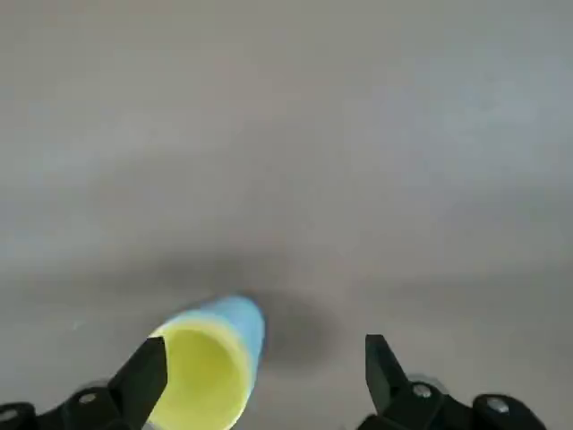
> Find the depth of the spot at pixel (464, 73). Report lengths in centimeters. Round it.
28
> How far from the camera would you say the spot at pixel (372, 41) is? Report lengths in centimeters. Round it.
29
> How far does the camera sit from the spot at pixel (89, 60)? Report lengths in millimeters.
329
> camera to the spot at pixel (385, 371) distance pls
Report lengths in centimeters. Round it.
11
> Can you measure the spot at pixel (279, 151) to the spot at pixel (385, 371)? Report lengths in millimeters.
228
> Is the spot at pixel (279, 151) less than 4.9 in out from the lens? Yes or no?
no
